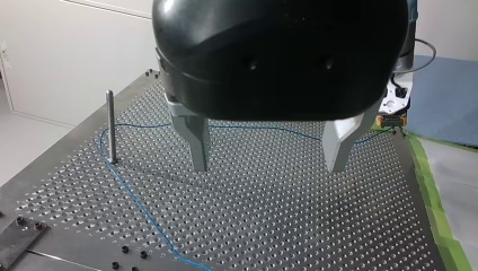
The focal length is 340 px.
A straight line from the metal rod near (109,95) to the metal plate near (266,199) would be 35 centimetres long.
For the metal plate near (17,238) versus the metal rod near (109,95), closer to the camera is the metal plate.
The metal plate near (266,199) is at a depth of 68 centimetres.
